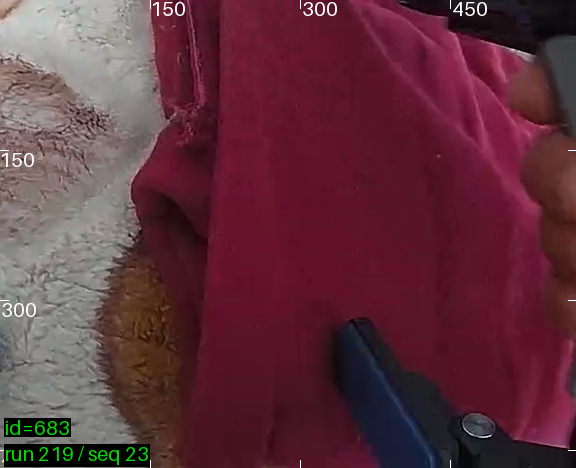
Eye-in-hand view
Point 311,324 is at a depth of 5.0 inches.
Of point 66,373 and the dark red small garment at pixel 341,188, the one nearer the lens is point 66,373.
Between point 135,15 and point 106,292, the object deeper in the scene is point 135,15.
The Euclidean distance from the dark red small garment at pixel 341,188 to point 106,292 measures 2.9 inches.
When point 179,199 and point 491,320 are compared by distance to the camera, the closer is point 179,199.
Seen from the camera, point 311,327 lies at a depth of 5.0 inches.
